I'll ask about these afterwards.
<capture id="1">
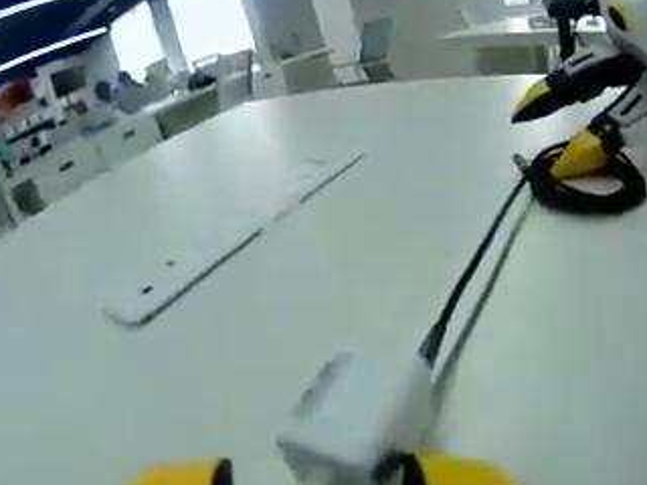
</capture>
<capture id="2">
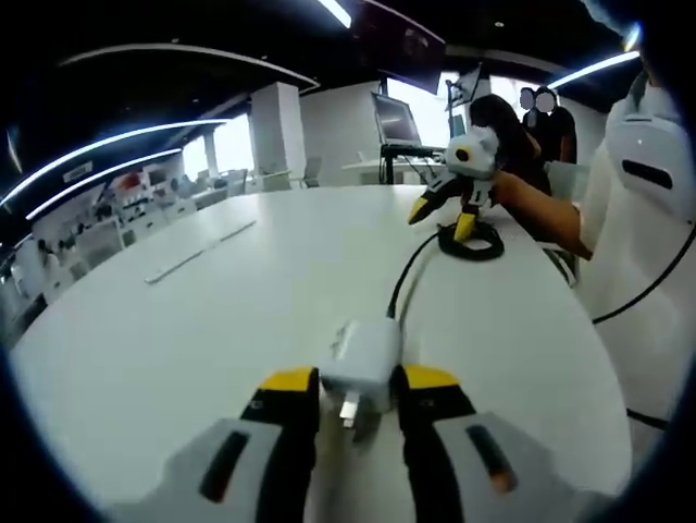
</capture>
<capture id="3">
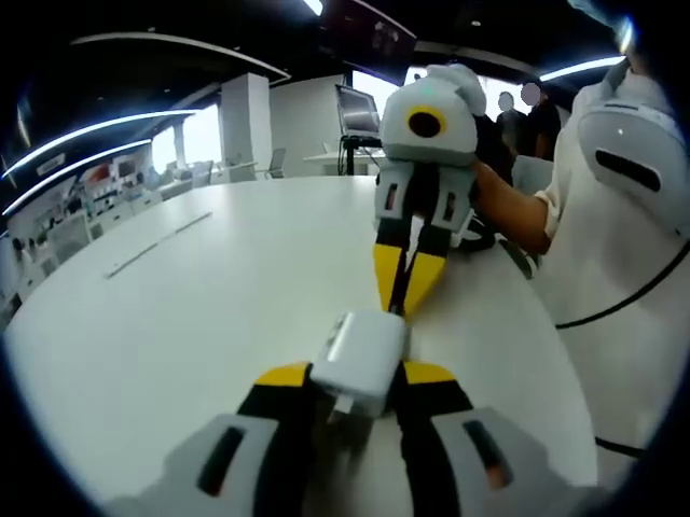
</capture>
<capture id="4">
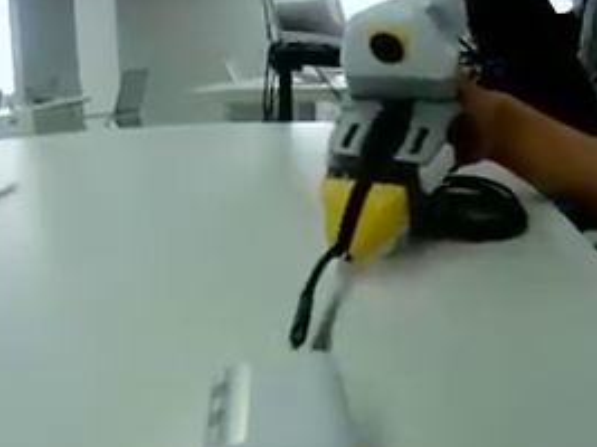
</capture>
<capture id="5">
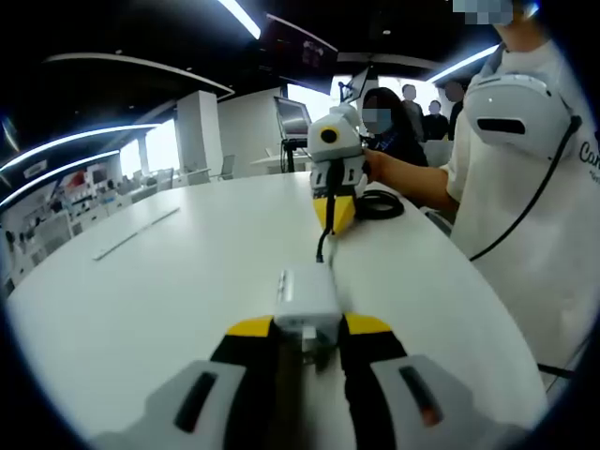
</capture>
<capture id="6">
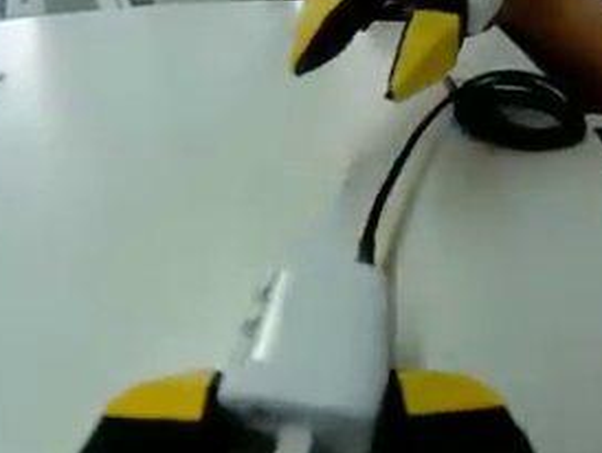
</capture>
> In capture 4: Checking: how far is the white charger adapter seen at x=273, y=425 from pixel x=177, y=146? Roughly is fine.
61 centimeters
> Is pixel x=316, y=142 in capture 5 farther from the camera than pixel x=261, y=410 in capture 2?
yep
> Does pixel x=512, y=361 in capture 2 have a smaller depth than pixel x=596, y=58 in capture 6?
yep
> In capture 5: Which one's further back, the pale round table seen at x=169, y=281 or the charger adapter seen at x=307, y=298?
the pale round table
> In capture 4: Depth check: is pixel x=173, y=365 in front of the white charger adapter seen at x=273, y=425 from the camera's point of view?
nope
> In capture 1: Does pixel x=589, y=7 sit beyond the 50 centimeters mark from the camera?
yep
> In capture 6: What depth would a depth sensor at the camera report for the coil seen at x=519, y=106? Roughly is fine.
29 centimeters
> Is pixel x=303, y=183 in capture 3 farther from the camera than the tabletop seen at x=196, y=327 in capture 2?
yep
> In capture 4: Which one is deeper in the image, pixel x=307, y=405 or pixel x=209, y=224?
pixel x=209, y=224
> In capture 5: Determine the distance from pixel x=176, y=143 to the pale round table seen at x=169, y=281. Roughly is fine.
569 centimeters
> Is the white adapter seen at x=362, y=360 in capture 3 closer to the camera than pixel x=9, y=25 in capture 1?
yep
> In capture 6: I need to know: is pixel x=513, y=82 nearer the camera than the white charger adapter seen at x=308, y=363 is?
nope
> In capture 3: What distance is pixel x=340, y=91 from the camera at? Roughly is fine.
73 centimeters
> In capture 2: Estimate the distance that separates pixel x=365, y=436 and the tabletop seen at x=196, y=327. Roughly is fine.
19 centimeters
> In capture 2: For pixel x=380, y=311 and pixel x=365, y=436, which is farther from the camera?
pixel x=380, y=311
